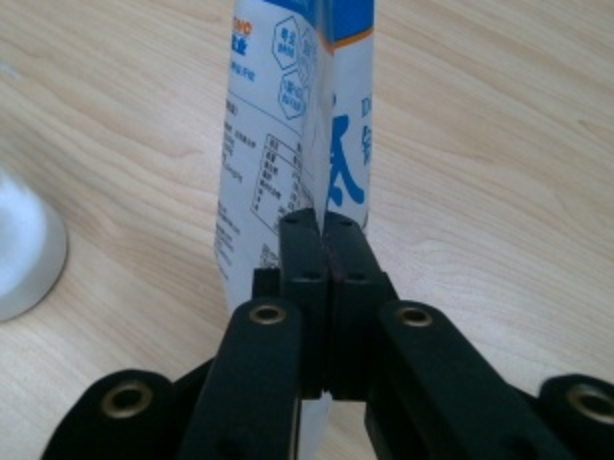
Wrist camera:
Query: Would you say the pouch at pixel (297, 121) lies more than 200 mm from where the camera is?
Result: No.
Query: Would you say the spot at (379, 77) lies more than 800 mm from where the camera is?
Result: No.
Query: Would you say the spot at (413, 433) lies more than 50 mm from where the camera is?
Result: Yes.
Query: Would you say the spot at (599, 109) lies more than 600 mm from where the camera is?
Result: No.
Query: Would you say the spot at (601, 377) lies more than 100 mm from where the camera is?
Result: Yes.
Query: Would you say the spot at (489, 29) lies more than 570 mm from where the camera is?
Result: No.
